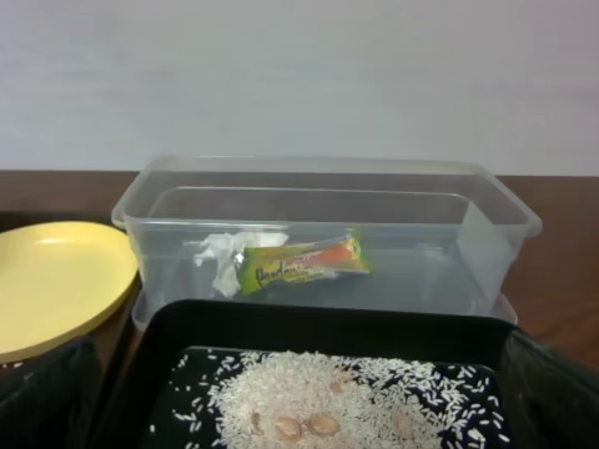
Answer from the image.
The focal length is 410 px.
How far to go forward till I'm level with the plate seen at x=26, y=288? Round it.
0.24 meters forward.
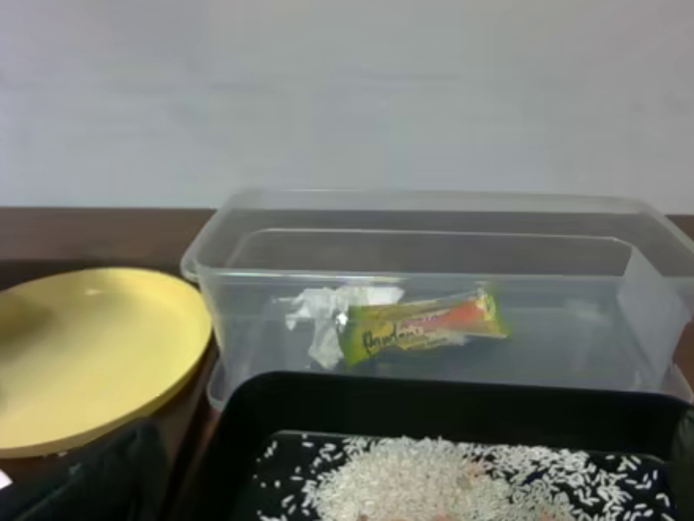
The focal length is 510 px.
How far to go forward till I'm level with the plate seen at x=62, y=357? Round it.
0.24 meters forward.
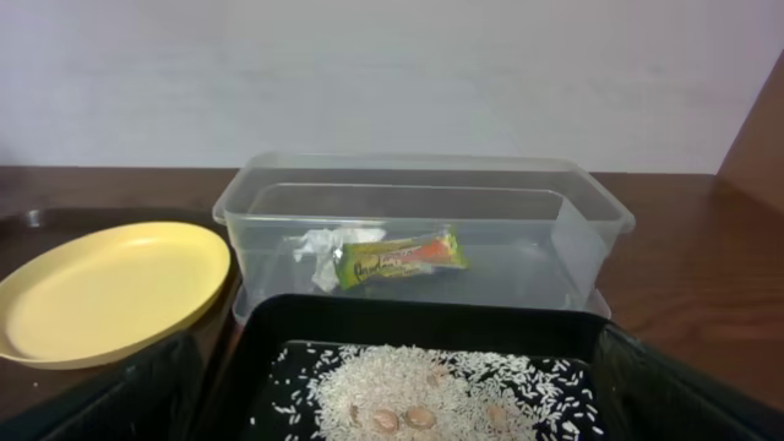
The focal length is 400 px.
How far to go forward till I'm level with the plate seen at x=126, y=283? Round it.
0.24 meters forward.
